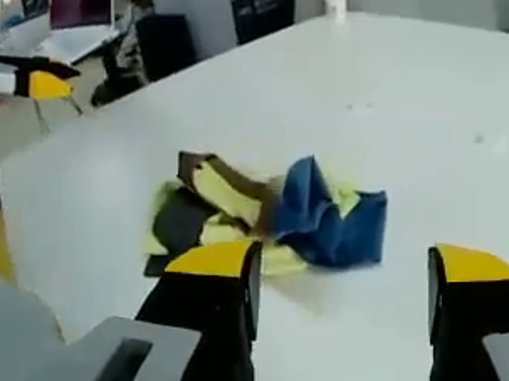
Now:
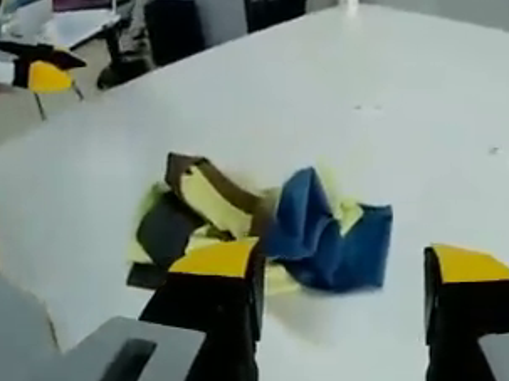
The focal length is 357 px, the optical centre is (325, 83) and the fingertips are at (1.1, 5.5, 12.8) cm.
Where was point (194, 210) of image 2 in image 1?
[206, 201]
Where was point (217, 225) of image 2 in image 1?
[229, 212]
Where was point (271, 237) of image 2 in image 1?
[279, 216]
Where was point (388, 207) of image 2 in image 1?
[382, 193]
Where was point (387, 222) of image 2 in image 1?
[381, 207]
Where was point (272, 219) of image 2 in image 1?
[279, 200]
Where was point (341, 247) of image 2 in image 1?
[341, 229]
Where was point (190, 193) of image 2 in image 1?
[202, 186]
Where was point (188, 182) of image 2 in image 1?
[200, 176]
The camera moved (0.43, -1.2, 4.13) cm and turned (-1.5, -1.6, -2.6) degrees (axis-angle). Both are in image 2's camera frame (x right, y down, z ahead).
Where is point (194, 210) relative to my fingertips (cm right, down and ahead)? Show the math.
In image 1: (206, 201)
Lens distortion: too large to triangulate
Depth ≈ 30.9 cm
Right of the camera ≈ -12.6 cm
Down from the camera ≈ 12.2 cm
From the fingertips = (right, down, depth) − fingertips = (-12.6, 12.2, 30.9) − (1.1, 5.5, 12.8) = (-13.7, 6.7, 18.1) cm
Between the fingers? no
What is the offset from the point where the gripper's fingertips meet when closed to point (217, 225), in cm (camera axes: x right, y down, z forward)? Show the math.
In image 1: (229, 212)
Lens distortion: too large to triangulate
Depth ≈ 29.6 cm
Right of the camera ≈ -9.8 cm
Down from the camera ≈ 13.0 cm
From the fingertips = (right, down, depth) − fingertips = (-9.8, 13.0, 29.6) − (1.1, 5.5, 12.8) = (-10.9, 7.5, 16.8) cm
Between the fingers? no
